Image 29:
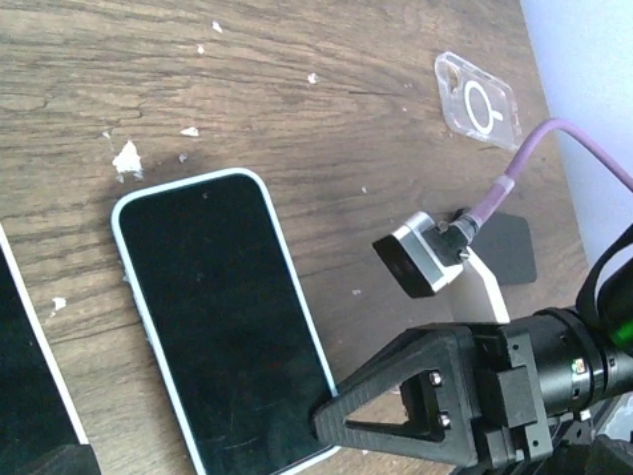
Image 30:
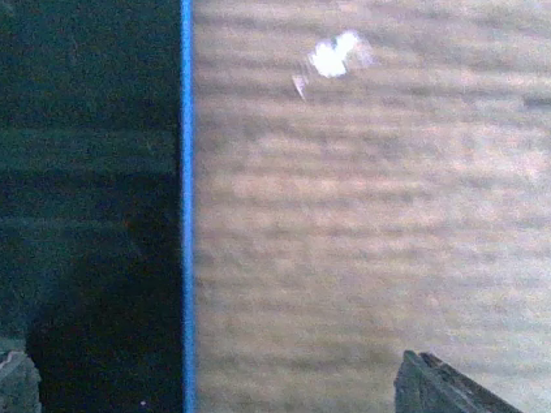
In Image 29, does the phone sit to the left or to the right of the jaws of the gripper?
left
